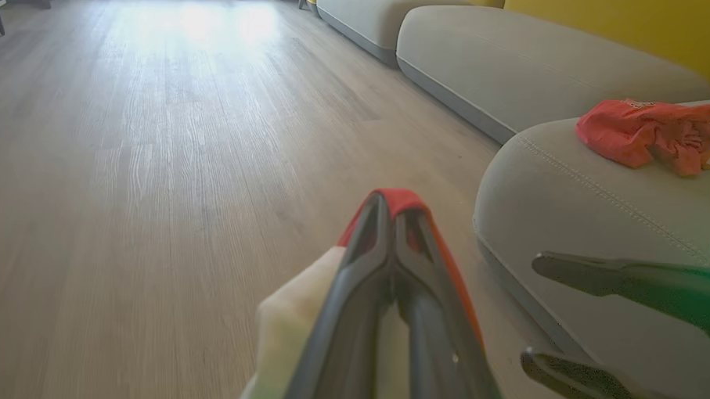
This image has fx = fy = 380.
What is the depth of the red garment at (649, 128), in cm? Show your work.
Real size ≈ 8.6 cm
Edge pixels: (648, 162), (651, 102)
Size in the image = √((651 − 648)² + (162 − 102)²) = 60 px
Depth = focal length × real size ÷ size in the image = 380 × 8.6 ÷ 60 = 54.5 cm
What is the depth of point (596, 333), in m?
0.544
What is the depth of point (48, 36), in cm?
187.1
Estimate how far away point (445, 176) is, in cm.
115.8
